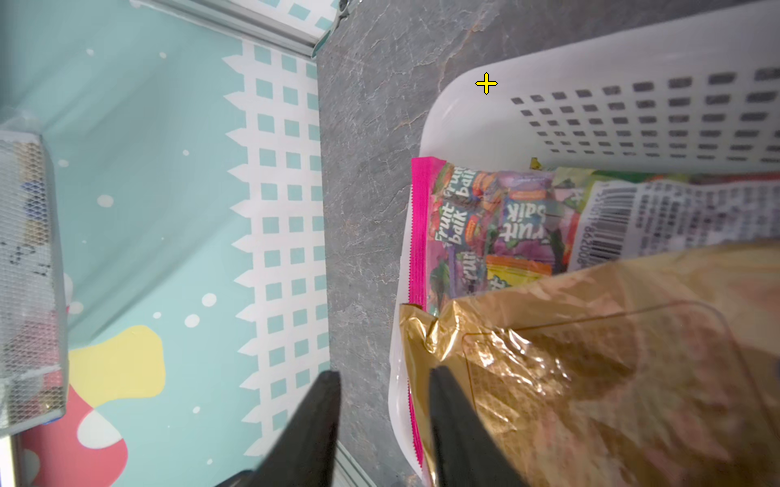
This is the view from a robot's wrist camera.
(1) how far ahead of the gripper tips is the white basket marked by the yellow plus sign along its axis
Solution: Still 4.4 inches.
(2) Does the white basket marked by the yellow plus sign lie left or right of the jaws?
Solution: I'd say right.
